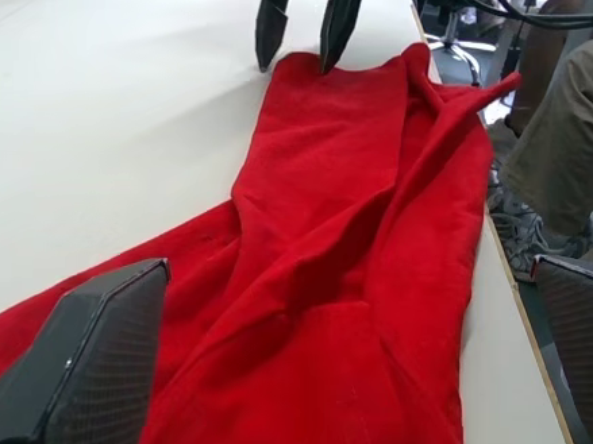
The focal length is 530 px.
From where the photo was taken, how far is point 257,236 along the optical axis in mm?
233

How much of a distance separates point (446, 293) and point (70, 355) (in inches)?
6.92

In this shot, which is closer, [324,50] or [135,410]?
[135,410]

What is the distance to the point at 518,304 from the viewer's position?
0.234 meters

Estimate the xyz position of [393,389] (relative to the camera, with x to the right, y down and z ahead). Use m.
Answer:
(0.030, 0.051, 0.162)

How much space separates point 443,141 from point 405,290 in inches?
4.74

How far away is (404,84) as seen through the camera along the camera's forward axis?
38.4 centimetres

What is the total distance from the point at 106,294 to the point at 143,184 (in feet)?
0.767

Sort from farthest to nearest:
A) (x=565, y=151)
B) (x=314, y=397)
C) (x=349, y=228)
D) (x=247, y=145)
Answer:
1. (x=565, y=151)
2. (x=247, y=145)
3. (x=349, y=228)
4. (x=314, y=397)

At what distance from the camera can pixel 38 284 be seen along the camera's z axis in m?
0.230

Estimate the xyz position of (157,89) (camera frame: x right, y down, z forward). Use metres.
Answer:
(-0.107, -0.101, 0.409)

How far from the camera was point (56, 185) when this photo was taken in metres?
0.296

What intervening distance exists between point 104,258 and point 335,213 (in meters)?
0.109

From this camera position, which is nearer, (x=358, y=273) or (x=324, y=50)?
(x=358, y=273)

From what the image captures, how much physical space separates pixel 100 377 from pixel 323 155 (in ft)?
0.813

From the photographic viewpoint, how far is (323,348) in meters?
0.187

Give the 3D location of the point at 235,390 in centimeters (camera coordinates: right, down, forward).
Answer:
(-2.0, 5.6, 17.4)

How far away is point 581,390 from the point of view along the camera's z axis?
8.4 centimetres

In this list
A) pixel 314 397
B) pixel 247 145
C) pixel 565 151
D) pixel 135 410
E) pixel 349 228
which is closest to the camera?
pixel 135 410

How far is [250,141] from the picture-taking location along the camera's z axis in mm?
343

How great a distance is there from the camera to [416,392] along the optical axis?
165mm

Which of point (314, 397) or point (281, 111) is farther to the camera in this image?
point (281, 111)

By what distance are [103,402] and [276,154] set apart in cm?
24.5
